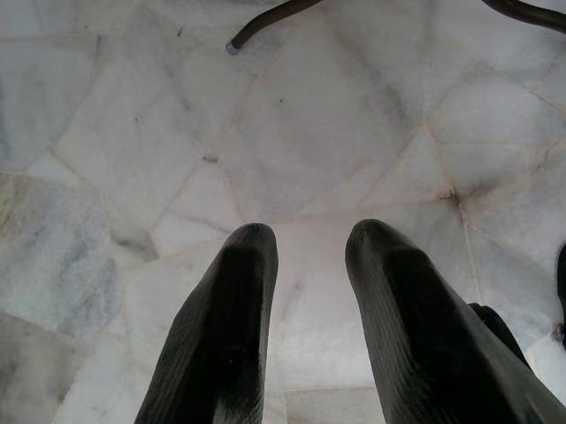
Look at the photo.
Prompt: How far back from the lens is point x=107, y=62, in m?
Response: 0.812 m

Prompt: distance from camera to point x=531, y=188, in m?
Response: 0.613 m

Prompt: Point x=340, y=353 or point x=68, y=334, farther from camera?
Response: point x=68, y=334

